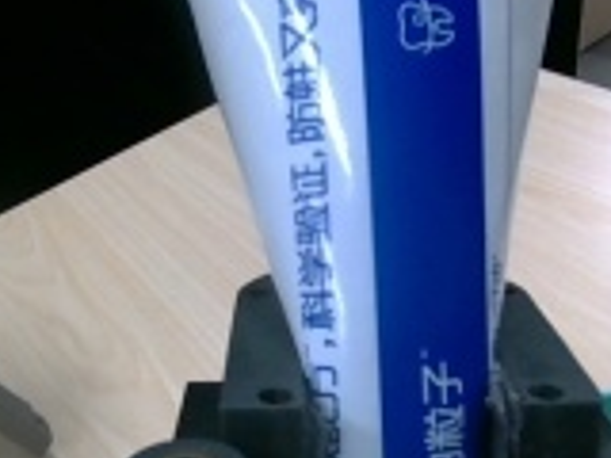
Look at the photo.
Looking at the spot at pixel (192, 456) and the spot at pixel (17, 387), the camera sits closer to the spot at pixel (192, 456).
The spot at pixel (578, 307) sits 38 centimeters from the camera.
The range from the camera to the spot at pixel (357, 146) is 8 centimeters.
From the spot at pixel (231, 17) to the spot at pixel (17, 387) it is 40 centimeters.
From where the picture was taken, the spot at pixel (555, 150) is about 49 centimeters away.
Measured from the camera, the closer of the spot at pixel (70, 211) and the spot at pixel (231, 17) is the spot at pixel (231, 17).
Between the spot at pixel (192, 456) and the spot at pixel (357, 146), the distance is 3 centimeters.
